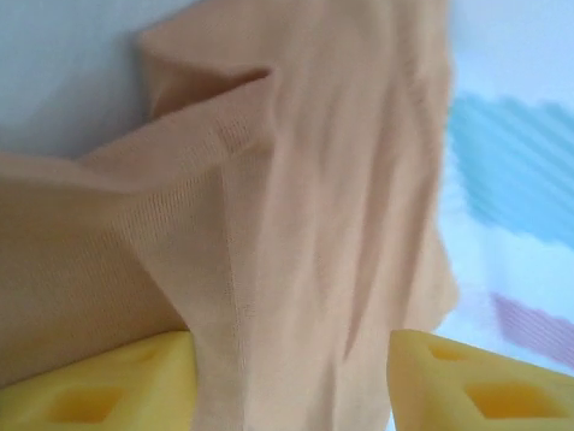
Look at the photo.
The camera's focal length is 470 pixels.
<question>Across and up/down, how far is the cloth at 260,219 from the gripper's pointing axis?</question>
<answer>0.2 in to the left, then 0.8 in up</answer>
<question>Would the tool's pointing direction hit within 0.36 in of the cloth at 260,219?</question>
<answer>No</answer>
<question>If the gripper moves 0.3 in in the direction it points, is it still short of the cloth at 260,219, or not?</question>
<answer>Yes</answer>
